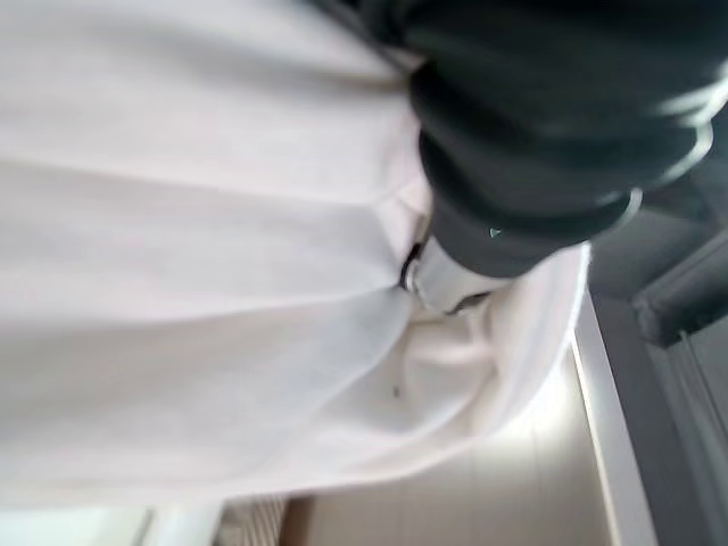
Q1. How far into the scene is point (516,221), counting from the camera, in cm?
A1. 10.6 centimetres

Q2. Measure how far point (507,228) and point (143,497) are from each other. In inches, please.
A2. 6.1 inches

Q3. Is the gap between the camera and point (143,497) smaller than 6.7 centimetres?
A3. nope

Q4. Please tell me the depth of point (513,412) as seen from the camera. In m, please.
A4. 0.138 metres

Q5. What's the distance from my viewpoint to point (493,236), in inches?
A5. 4.3 inches

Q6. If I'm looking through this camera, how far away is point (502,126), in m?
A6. 0.084 metres

